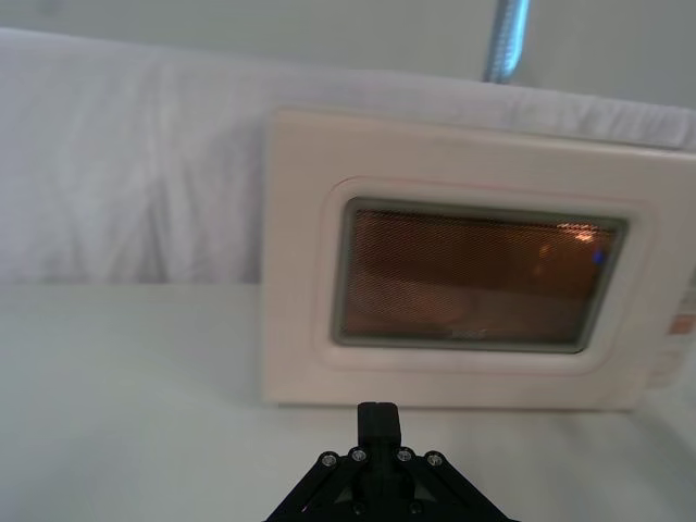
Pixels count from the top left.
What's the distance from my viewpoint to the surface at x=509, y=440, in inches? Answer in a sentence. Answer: Along the camera's viewing axis, the surface at x=509, y=440 is 14.8 in out.
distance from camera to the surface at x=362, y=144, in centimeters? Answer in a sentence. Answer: From where the picture was taken, the surface at x=362, y=144 is about 29.2 cm away.
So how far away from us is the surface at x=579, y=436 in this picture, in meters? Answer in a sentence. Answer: From the lens, the surface at x=579, y=436 is about 0.388 m away.
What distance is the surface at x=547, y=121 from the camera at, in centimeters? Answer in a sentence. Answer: The range from the camera to the surface at x=547, y=121 is 69.3 cm.
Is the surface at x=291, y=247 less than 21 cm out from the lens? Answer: no
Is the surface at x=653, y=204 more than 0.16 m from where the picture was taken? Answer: yes
